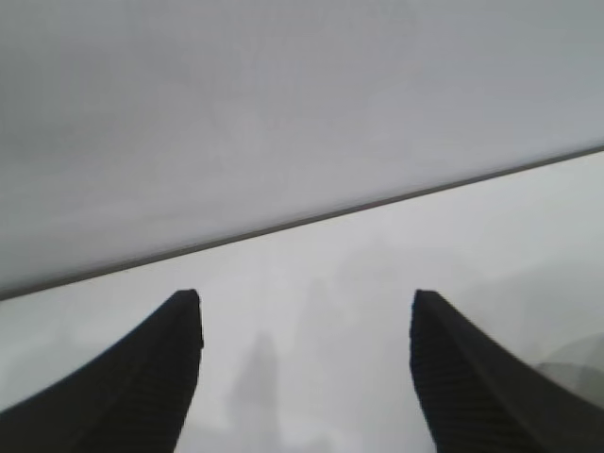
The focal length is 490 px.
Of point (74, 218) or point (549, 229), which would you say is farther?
point (549, 229)

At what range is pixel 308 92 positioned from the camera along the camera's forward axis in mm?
245

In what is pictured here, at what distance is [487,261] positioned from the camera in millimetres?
336

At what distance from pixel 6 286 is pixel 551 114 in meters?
0.374

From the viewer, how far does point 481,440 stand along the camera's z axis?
8.1cm

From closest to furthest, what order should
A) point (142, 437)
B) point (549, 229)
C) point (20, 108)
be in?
1. point (142, 437)
2. point (20, 108)
3. point (549, 229)

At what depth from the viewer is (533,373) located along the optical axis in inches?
3.30

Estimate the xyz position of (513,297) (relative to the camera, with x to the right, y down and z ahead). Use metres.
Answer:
(0.137, 0.056, 0.328)

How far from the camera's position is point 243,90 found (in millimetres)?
227

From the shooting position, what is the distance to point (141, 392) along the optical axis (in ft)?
0.268

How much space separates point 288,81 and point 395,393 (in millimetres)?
185

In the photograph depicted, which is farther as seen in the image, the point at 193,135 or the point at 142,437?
the point at 193,135

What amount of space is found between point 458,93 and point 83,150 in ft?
0.685

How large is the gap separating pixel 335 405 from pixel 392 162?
0.524ft

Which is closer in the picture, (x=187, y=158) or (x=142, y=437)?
(x=142, y=437)

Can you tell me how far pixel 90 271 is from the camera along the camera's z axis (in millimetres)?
305

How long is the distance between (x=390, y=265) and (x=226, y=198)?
0.374 ft

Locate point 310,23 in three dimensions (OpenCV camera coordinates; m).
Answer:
(0.001, -0.082, 0.209)

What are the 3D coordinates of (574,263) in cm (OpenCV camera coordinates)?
(18.9, 3.5, 34.8)

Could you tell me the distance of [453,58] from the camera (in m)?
0.263

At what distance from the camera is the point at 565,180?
0.384 metres

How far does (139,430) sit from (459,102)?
27.1cm

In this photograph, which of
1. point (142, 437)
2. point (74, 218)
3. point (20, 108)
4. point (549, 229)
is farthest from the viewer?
point (549, 229)
